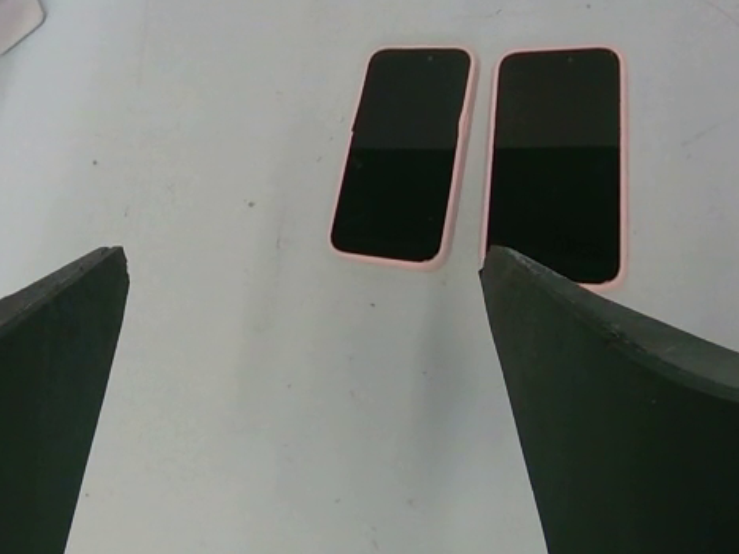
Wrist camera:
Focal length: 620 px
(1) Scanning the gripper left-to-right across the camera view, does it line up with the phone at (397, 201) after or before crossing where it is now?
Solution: after
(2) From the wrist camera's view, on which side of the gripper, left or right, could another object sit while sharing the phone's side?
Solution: right
